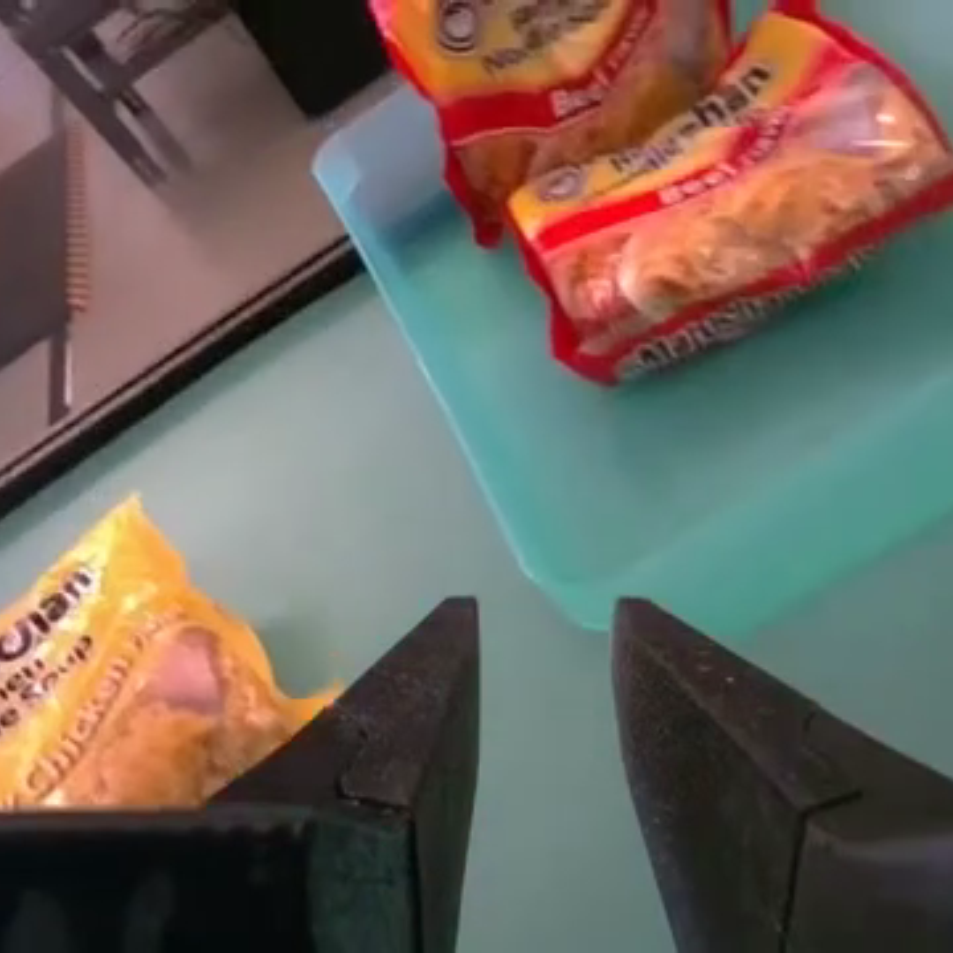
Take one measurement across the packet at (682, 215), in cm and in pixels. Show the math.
Actual size ≈ 12.5 cm
Opposite edges: (548, 295), (908, 81)
Size in pixels = √((908 − 548)² + (295 − 81)²) = 419 px
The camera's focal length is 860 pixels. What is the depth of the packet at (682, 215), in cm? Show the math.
Distance from the camera = focal length × actual size / size in pixels = 860 × 12.5 / 419 = 25.7 cm
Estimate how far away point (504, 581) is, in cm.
27.3
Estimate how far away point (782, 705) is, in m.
0.075
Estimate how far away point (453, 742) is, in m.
0.078
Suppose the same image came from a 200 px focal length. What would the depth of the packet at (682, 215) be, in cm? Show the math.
Distance from the camera = focal length × actual size / size in pixels = 200 × 12.5 / 419 = 6.0 cm
